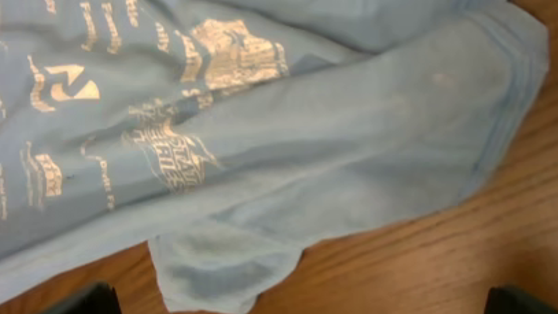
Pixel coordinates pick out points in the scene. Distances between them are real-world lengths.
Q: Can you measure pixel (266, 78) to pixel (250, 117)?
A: About 3.1 cm.
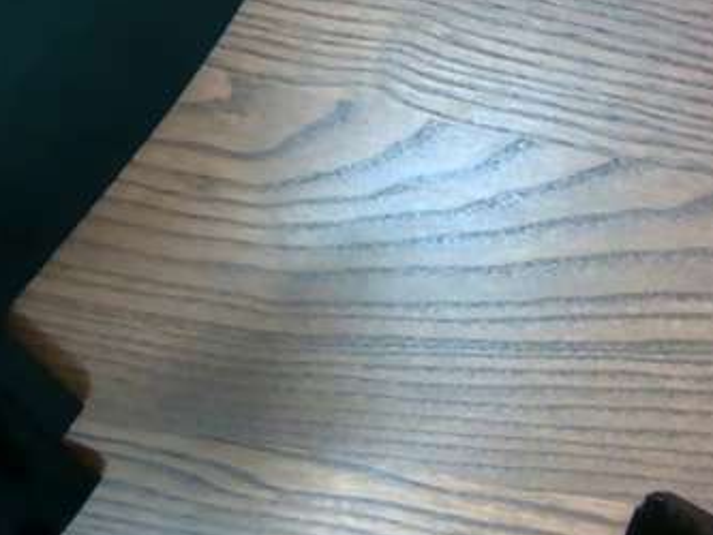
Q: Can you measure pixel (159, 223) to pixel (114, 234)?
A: About 1.5 cm.
